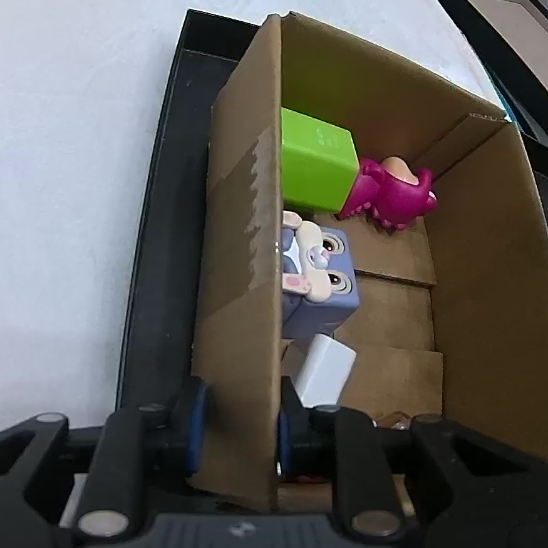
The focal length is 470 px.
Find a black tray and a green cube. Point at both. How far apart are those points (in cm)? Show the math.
Black tray: pixel (156, 351), depth ≈ 22.5 cm
Green cube: pixel (316, 151), depth ≈ 22.3 cm
Gap in the image plane ≈ 12.6 cm
Depth gap = 22.5 - 22.3 = 0.2 cm
Total distance = sqrt(gap in the image plane^2 + depth gap^2) = sqrt(12.6^2 + 0.2^2) = 12.6 cm
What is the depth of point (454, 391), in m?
0.248
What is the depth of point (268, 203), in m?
0.149
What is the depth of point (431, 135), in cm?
25.7
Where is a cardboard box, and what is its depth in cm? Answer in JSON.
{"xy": [483, 303], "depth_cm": 24.2}
